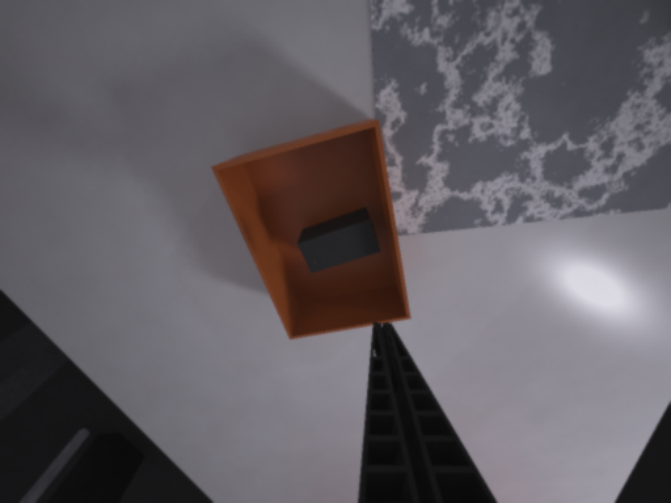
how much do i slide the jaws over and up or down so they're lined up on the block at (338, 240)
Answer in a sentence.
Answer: Correction is 2.6 cm to the left and 3.6 cm up.
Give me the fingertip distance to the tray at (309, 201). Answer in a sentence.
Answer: It measures 11.7 cm.
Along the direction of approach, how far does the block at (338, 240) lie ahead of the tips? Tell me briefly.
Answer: Around 5.9 cm to go.
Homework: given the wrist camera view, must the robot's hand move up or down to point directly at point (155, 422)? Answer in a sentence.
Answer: The gripper should go down.
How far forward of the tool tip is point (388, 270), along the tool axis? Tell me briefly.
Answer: Estimated 8.9 cm.
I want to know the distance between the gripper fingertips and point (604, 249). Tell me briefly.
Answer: approx 23.0 cm
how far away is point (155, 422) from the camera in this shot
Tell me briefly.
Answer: 37.9 cm.
